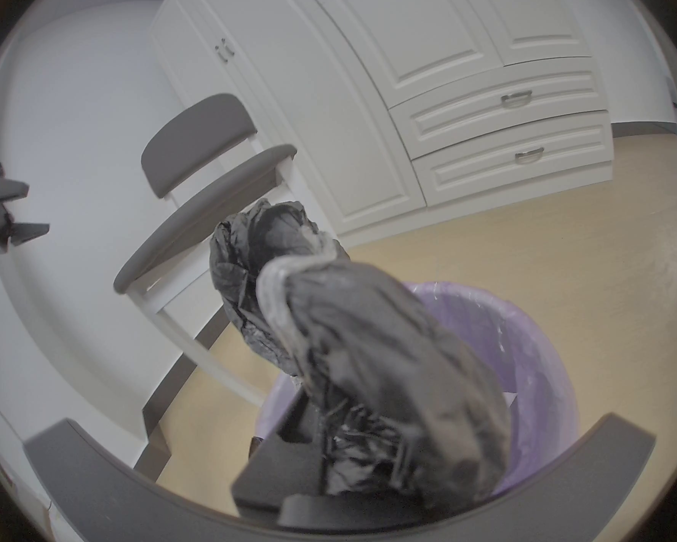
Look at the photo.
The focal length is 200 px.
How much larger is the depth of the spot at (217, 315) than that of the spot at (424, 233)?
8.3 inches

How much larger is the depth of the spot at (460, 119) than that of the spot at (434, 289)?
10.7 inches

How much larger is the depth of the spot at (402, 131) than that of the spot at (245, 203)?
10.2 inches

